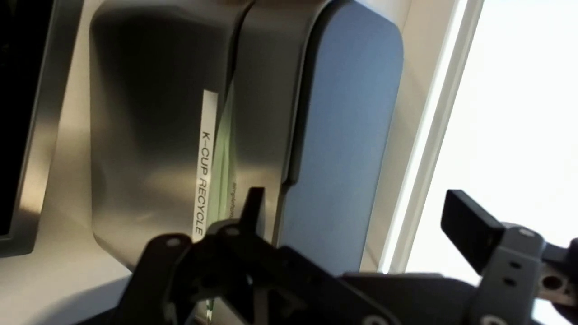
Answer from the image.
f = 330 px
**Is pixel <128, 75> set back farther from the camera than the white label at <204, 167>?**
yes

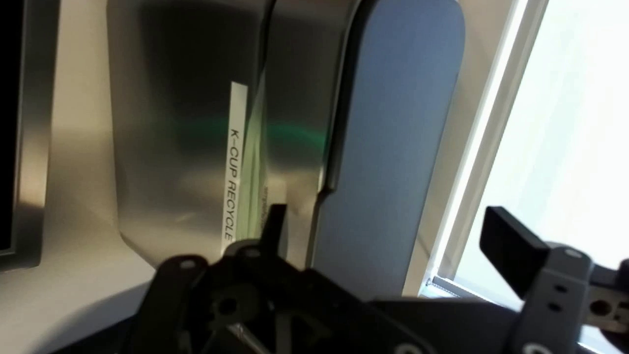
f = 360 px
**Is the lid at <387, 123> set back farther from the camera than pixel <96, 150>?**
no

